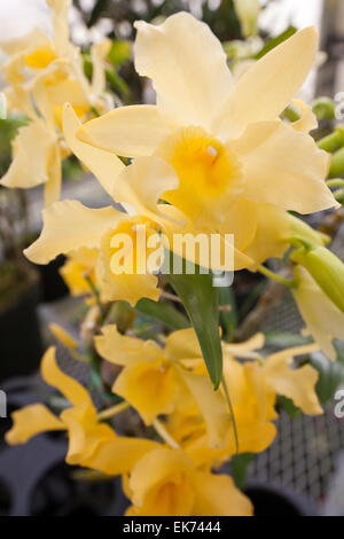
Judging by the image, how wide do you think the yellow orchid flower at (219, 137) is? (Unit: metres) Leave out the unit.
0.111
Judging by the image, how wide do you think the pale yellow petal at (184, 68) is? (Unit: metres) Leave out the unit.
0.034
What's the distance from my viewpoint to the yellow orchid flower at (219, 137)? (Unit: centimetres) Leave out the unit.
32.5
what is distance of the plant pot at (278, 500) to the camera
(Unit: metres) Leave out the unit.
0.587
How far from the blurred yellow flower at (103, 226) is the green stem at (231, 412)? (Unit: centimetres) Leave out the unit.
11.8
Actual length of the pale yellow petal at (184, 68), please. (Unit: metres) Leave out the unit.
0.051
